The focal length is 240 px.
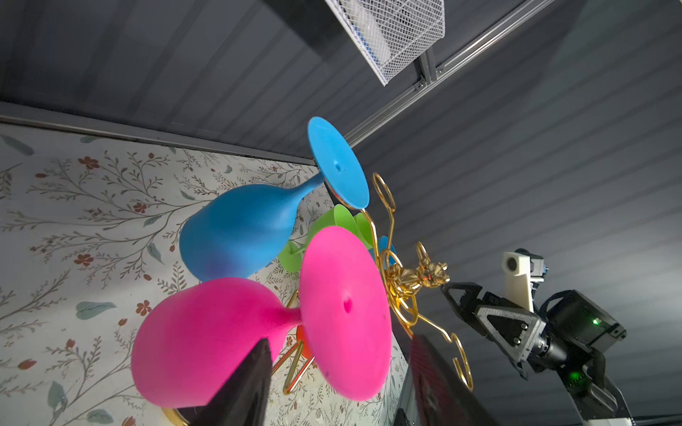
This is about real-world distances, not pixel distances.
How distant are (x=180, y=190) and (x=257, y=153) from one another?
0.848 ft

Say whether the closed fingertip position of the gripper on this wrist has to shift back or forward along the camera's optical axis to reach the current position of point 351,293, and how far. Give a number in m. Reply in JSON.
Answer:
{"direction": "forward", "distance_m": 0.028}

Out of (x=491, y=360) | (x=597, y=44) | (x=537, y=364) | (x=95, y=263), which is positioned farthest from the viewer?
(x=491, y=360)

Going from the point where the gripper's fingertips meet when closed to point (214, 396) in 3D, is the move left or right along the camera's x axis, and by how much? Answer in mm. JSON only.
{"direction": "left", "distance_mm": 35}

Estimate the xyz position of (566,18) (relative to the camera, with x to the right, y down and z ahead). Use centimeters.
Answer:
(56.6, -45.8, 59.9)

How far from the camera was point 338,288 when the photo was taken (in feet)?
0.379

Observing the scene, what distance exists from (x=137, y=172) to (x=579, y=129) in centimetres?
95.2

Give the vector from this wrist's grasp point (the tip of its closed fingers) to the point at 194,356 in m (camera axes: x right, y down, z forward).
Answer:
(-0.086, 0.029, 0.044)

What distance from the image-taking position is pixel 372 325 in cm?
12.7

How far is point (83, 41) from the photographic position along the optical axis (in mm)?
274

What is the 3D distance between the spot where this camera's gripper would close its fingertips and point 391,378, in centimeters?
71.0

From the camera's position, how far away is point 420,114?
0.767m

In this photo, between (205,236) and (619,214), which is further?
(619,214)

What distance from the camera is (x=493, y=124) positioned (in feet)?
2.235

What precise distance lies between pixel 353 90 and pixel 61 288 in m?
0.621

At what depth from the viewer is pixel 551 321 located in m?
0.383

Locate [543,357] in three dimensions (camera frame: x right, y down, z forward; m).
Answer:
(0.320, 0.214, 0.376)

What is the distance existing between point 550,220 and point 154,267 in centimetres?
87.9

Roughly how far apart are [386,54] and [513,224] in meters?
0.593

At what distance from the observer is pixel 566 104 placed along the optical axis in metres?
0.610

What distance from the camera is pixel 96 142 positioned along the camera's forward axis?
32.9cm

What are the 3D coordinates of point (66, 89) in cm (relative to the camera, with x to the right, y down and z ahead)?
(-35.8, -15.0, 31.1)

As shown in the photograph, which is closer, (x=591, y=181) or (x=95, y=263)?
(x=95, y=263)

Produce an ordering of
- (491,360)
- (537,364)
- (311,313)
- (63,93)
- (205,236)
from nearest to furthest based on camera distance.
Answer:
1. (311,313)
2. (205,236)
3. (63,93)
4. (537,364)
5. (491,360)

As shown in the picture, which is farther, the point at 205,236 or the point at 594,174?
the point at 594,174

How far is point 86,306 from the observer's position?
0.257m

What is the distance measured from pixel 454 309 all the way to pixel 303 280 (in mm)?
424
